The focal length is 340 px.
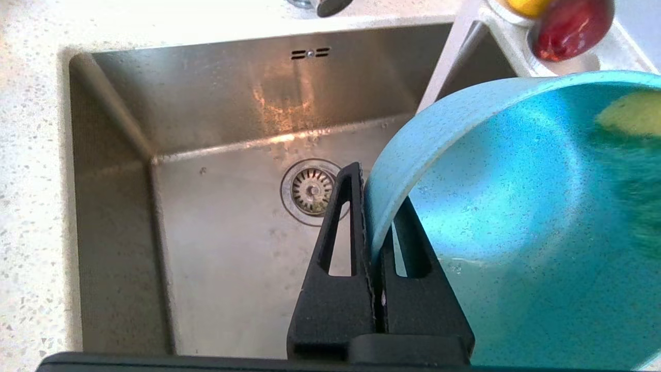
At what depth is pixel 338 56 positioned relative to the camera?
0.397 meters

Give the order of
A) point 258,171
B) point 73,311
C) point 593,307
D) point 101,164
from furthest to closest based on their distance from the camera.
point 258,171 > point 101,164 > point 73,311 > point 593,307

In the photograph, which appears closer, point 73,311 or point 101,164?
point 73,311

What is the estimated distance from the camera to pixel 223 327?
413 mm

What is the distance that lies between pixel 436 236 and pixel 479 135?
0.051m

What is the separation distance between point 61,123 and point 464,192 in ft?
1.042

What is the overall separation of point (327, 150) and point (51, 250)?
363 mm

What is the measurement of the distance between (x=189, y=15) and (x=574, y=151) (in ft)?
1.235

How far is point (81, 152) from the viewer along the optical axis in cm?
28.7

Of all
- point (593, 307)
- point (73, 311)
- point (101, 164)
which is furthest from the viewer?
point (101, 164)

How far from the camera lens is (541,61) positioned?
375 millimetres

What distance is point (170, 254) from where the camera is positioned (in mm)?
431

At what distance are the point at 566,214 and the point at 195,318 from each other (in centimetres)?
40.5

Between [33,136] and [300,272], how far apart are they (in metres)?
0.318

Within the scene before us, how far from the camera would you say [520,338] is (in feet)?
0.457

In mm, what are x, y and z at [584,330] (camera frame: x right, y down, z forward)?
(98, 54, 129)

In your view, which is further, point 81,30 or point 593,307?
point 81,30

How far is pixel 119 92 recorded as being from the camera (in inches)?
14.02

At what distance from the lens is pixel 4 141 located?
0.863 feet

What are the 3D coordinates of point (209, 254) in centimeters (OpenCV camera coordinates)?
(-16.1, 8.4, 44.3)

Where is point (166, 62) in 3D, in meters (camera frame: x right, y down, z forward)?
(-0.171, -0.132, 0.343)

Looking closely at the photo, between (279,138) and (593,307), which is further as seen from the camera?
(279,138)

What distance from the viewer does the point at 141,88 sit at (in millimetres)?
360
